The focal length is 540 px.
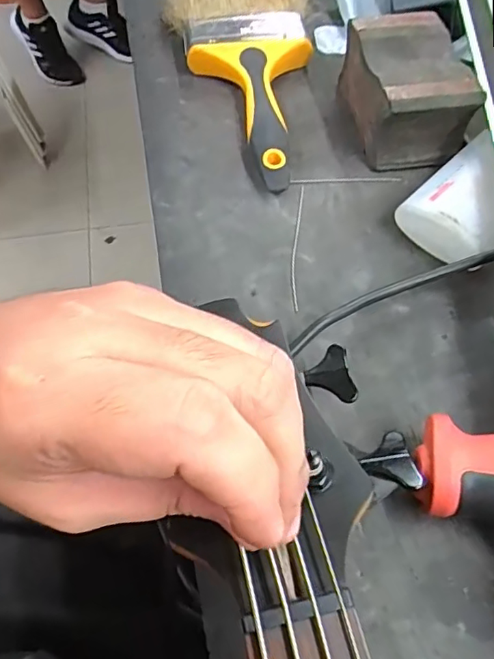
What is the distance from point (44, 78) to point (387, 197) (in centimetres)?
158.7

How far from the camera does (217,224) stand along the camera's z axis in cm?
36.1

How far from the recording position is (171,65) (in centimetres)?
45.2

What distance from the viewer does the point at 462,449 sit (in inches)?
9.69

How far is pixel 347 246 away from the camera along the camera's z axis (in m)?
0.35

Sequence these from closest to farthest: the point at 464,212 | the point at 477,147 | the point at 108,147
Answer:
the point at 464,212, the point at 477,147, the point at 108,147

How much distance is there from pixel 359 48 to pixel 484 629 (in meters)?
0.36

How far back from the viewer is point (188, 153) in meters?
0.40

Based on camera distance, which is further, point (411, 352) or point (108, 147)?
point (108, 147)

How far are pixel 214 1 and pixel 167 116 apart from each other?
118 millimetres

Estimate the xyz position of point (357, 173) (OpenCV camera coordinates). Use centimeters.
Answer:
(7.9, -11.1, 38.9)

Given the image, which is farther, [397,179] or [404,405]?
[397,179]

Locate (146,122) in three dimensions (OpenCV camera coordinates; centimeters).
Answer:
(-7.7, -15.9, 41.6)

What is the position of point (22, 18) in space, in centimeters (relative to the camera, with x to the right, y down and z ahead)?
(-63.7, -88.3, 154.1)

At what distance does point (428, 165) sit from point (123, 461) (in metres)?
0.33

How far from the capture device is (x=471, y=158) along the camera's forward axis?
361mm

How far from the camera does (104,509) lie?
0.17m

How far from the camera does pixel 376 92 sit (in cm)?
36.6

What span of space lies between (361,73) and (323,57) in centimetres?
8.1

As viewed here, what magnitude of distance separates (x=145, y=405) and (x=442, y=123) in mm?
331

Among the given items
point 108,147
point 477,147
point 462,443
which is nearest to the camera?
point 462,443

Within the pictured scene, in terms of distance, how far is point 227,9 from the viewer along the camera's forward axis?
0.45 meters

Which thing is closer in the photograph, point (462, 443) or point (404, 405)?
point (462, 443)
